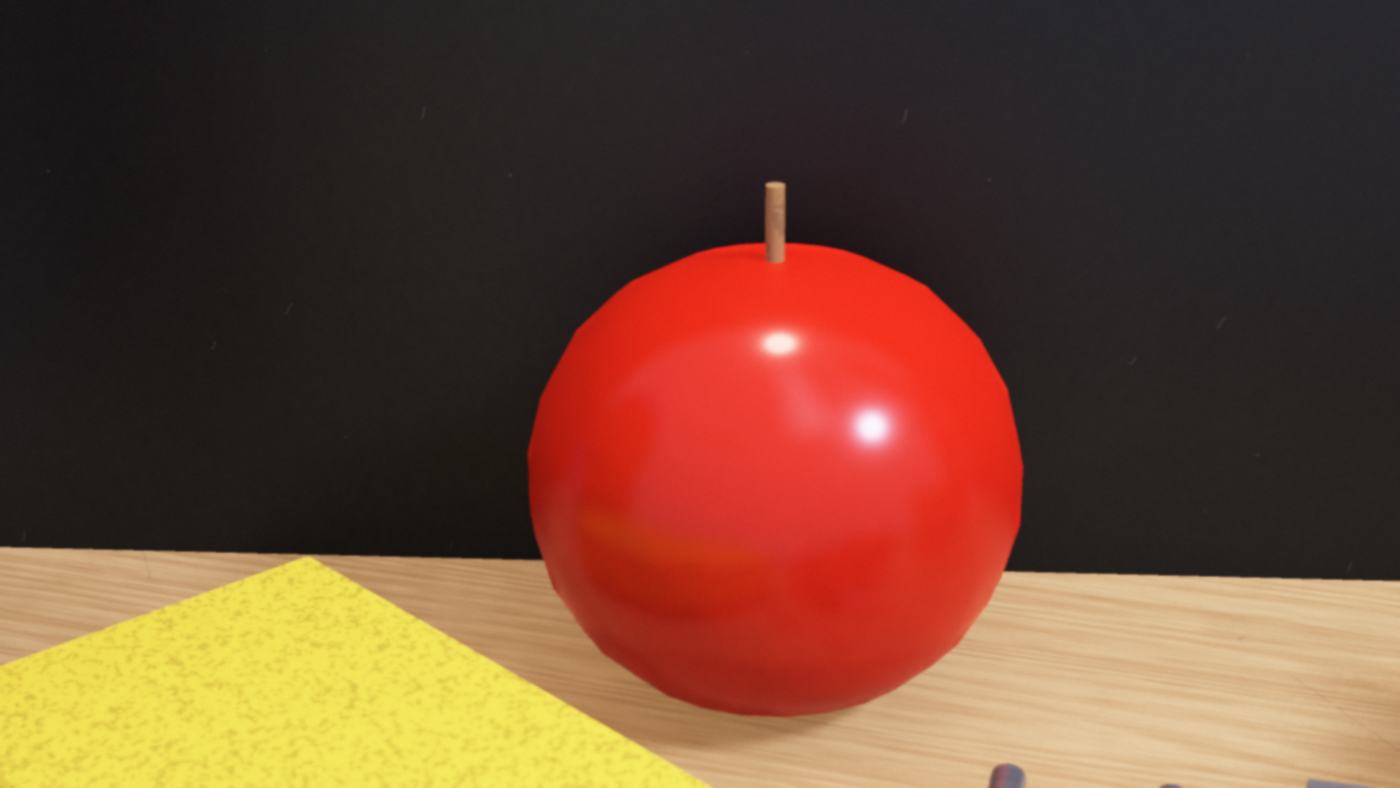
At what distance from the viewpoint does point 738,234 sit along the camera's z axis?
0.938 feet

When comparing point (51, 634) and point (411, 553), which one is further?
point (411, 553)

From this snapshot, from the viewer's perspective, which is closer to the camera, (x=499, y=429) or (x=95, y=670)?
(x=95, y=670)

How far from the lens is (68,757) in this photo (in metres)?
0.203

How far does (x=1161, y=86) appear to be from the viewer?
27.3 cm

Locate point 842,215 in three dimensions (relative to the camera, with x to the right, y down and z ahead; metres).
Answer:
(0.021, -0.027, 0.284)

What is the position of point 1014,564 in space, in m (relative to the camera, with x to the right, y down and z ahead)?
(0.050, 0.027, 0.302)

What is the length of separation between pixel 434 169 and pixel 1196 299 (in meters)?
0.116

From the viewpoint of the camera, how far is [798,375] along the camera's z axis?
0.759 ft

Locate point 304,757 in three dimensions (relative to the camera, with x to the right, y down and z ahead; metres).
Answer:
(-0.042, 0.039, 0.203)

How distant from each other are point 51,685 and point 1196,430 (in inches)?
6.69

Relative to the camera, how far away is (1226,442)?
0.292 metres

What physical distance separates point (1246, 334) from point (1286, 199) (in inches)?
0.84

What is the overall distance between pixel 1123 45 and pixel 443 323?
0.110 meters

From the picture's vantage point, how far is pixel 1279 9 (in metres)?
0.268

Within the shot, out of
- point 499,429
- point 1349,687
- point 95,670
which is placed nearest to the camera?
point 95,670

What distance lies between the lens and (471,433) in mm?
301

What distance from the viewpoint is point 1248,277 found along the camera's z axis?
0.926 feet

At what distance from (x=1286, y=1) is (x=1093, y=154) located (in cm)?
3.4

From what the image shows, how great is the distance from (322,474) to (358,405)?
1.4 centimetres

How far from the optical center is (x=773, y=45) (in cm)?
27.5

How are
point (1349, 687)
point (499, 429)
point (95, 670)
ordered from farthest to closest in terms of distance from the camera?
point (499, 429) > point (1349, 687) > point (95, 670)
